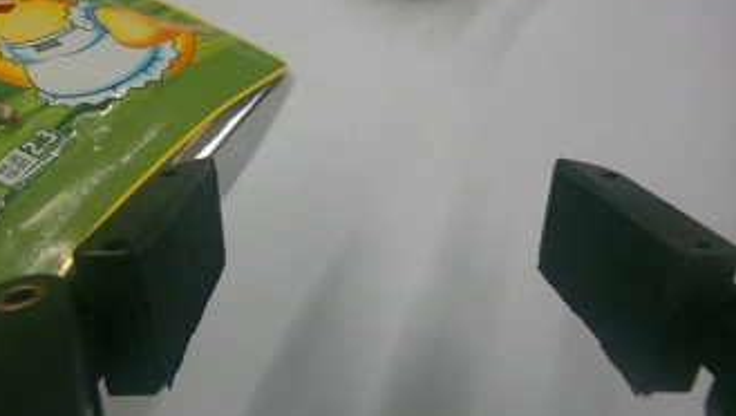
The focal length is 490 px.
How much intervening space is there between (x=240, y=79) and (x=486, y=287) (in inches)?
3.95

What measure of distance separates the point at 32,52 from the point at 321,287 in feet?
0.365

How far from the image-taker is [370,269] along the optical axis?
138mm

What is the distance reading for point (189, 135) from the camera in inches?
5.32

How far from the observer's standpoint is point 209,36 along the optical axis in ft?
0.548

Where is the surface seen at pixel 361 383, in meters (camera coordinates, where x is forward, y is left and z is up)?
(0.120, 0.002, -0.044)

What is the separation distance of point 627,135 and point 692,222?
4.28 inches

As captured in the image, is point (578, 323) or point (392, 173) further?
point (392, 173)

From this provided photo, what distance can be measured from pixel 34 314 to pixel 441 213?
0.363 feet

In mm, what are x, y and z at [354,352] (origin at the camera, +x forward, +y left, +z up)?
(125, 4, -37)

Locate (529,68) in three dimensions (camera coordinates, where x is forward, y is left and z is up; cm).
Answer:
(19.3, -6.3, 5.5)

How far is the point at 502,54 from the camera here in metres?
0.197

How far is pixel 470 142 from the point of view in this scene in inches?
6.63

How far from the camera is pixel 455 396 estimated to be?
0.395ft

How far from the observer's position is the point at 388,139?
166mm

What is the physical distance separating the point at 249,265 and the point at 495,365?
7.1cm

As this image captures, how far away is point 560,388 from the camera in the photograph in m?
0.124

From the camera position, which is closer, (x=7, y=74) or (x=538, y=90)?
(x=7, y=74)

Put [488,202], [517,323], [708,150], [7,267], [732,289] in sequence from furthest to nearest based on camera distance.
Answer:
1. [708,150]
2. [488,202]
3. [517,323]
4. [7,267]
5. [732,289]

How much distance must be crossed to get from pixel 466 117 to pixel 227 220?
9.1 cm

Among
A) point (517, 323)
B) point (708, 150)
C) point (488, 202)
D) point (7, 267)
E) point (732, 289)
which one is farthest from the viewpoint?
point (708, 150)

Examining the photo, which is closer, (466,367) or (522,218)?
(466,367)

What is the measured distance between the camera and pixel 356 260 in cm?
13.9
